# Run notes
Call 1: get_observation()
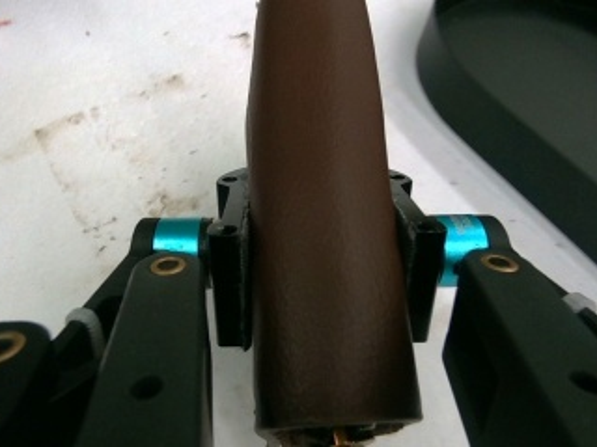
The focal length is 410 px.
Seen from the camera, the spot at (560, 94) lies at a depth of 22.2cm.
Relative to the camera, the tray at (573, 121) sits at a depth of 21.2cm.
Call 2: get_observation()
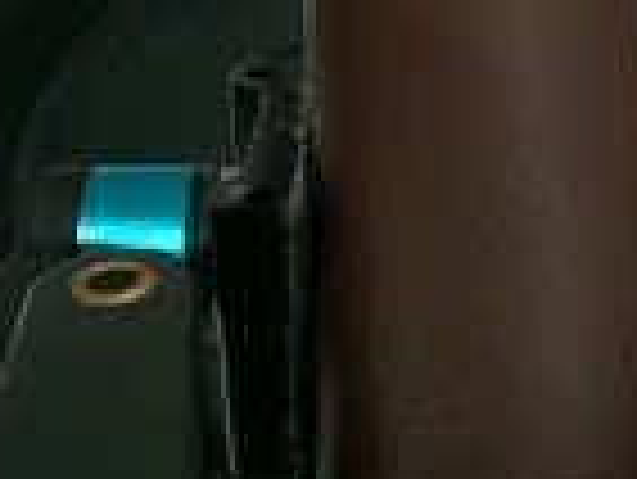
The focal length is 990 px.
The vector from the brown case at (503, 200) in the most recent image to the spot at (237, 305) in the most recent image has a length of 2.5cm.
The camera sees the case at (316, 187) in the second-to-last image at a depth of 8.7cm.
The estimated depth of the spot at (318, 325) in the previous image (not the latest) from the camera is 7.8cm.
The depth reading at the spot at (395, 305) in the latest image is 8.3cm.
